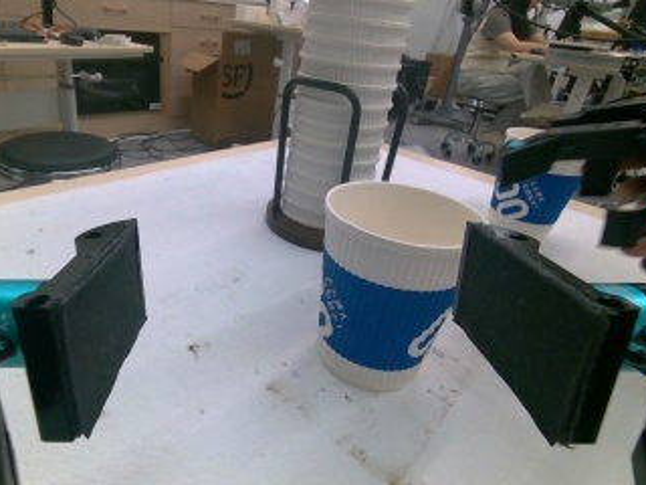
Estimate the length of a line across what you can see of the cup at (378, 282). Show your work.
Real size ≈ 10.9 cm
Opposite edges: (346, 380), (410, 187)
Apparent size = √((410 - 346)² + (380 - 187)²) = 203 px
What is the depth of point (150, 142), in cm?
270.3
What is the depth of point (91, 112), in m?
2.593
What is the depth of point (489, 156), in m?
3.090
